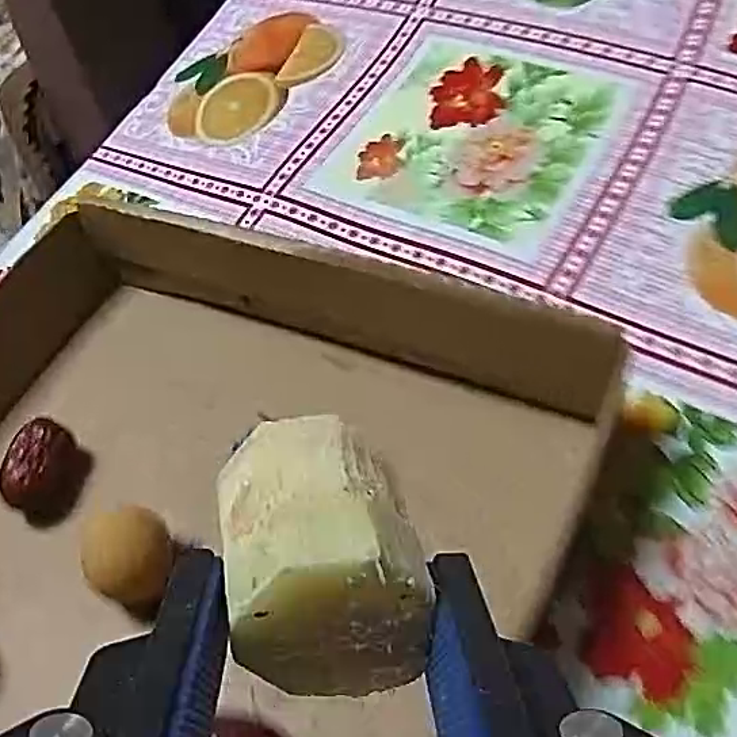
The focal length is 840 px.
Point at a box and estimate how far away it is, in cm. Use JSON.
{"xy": [148, 329], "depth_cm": 29.2}
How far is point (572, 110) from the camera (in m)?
0.297
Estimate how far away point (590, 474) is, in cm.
17.6
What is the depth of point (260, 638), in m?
0.109
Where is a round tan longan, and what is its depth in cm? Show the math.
Position in the image: (126, 550)
Opposite edges: (109, 598), (140, 505)
Apparent size = √((140 - 109)² + (598 - 505)²) = 98 px
Real size ≈ 2.6 cm
Depth = focal length · real size / apparent size = 840 · 2.6 / 98 = 22.3 cm
